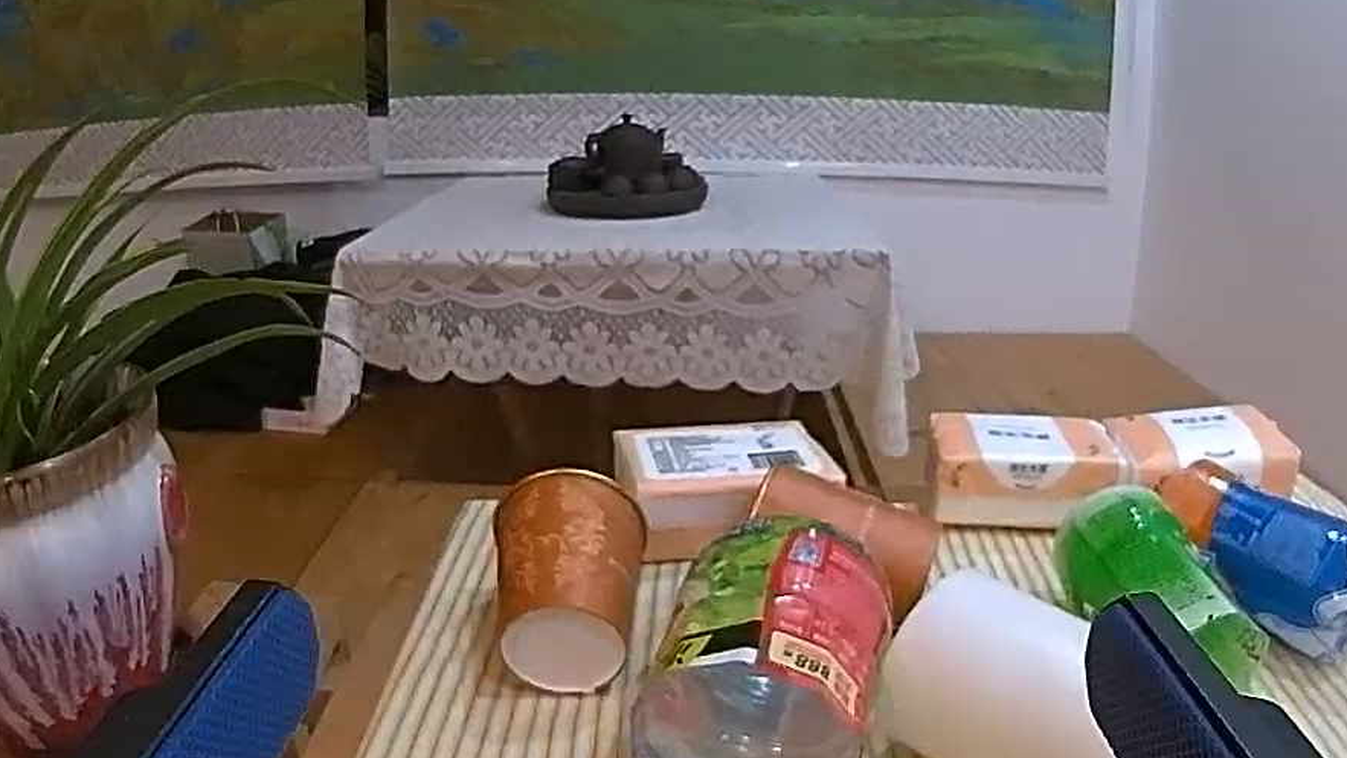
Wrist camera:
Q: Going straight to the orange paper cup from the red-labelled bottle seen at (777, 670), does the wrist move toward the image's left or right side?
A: left
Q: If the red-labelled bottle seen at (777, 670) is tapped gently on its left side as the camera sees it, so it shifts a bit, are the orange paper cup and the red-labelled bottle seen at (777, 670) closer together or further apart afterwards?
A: further apart
